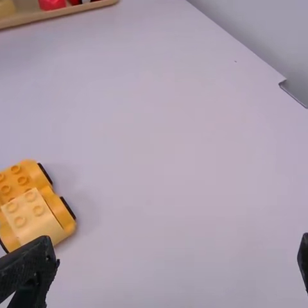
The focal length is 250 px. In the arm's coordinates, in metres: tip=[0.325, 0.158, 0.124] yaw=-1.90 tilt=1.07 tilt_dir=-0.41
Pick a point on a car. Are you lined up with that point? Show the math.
Car: pixel (32, 218)
Going straight down, the gripper lands at: (152, 296)
Offset right in the picture ≈ -0.104 m
Offset up in the picture ≈ 0.052 m
Picture right, in the arm's axes = (cos(yaw), sin(yaw)) = (cos(-1.90), sin(-1.90)) = (-0.323, -0.946)
Picture up, in the arm's axes = (-sin(yaw), cos(yaw)) = (0.946, -0.323)
Move = offset right × picture right + offset up × picture up = -0.104 × (-0.323, -0.946) + 0.052 × (0.946, -0.323) = (0.083, 0.082) m
Goal = tip + move = (0.325, 0.158) + (0.083, 0.082) = (0.408, 0.240) m
Distance to move = √(0.083² + 0.082²) = 0.117 m
Lined up (within 0.02 m)? 0.117 ≥ 0.02, so no
